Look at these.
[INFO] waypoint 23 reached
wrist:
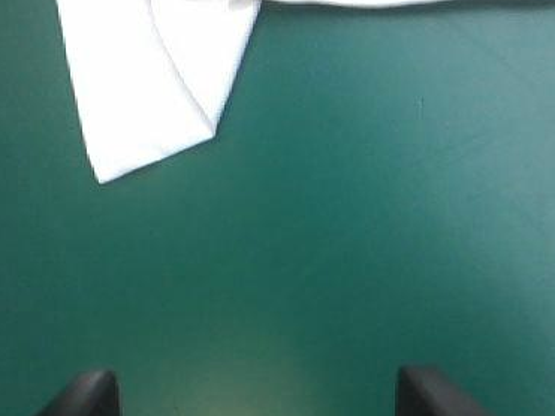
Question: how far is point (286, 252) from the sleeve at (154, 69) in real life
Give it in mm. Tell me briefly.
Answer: About 116 mm, straight-line.

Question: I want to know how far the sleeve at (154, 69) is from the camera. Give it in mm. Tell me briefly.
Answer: Looks like 371 mm.

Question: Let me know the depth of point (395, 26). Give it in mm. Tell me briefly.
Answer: Approximately 339 mm.

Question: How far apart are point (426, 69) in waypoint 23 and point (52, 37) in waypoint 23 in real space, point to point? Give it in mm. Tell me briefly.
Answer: Just about 198 mm.

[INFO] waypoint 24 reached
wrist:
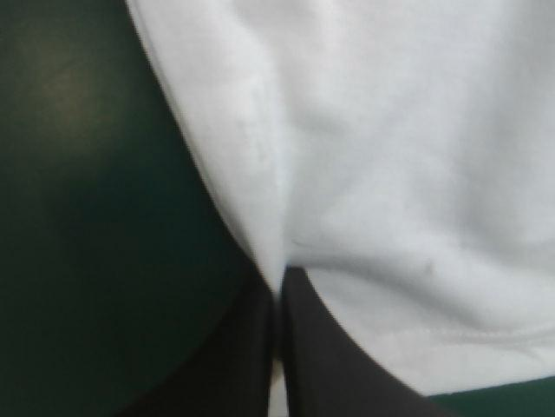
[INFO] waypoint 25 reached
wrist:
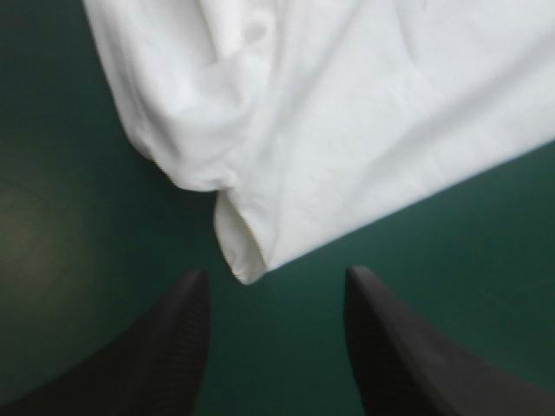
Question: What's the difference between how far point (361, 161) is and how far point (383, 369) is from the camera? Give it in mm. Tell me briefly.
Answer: About 146 mm.

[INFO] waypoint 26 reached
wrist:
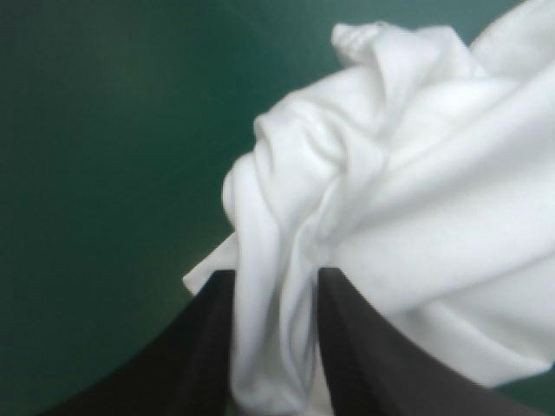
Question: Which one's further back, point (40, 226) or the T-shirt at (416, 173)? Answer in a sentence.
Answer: That's point (40, 226).

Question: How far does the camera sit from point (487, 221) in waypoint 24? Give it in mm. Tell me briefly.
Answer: Approximately 106 mm.

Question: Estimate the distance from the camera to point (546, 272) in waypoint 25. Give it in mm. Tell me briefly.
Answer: Around 267 mm.

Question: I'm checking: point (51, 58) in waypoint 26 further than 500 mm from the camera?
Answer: no

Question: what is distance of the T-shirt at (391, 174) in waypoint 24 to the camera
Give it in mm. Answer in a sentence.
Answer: The depth is 101 mm.

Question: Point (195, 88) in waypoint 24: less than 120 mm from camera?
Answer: yes

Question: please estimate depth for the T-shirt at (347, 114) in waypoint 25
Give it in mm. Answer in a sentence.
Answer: The camera is 225 mm from the T-shirt at (347, 114) in waypoint 25.

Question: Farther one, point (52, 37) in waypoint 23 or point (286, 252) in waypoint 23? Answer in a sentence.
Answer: I'd go with point (52, 37) in waypoint 23.

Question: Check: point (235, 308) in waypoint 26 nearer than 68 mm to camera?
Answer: no

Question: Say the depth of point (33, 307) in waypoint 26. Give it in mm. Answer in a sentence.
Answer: I'd estimate 218 mm.

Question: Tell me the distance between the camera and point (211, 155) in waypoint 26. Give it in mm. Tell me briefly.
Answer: Somewhere near 190 mm.

